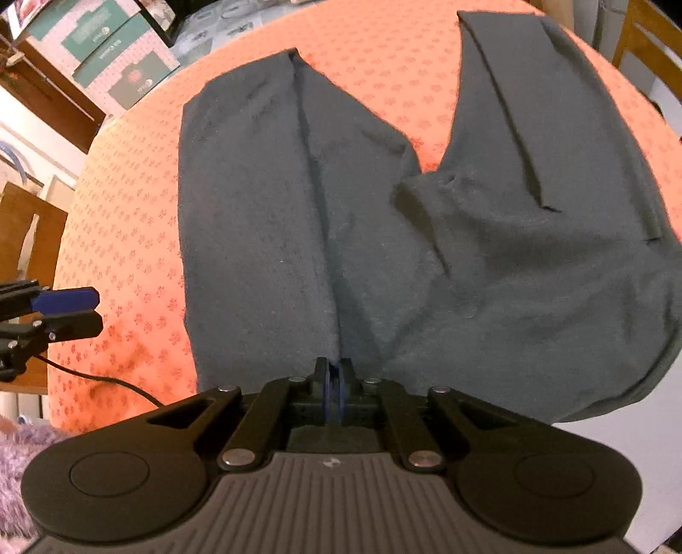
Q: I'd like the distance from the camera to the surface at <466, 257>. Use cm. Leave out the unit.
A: 17.2
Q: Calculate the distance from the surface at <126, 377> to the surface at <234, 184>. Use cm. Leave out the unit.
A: 20.1
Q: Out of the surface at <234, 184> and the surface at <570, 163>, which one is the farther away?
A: surface at <234, 184>
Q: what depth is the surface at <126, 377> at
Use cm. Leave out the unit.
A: 24.2
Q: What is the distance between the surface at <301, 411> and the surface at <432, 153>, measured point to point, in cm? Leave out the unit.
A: 21.2
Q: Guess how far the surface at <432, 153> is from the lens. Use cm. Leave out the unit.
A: 21.8
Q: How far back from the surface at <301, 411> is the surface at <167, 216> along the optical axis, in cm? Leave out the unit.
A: 20.9
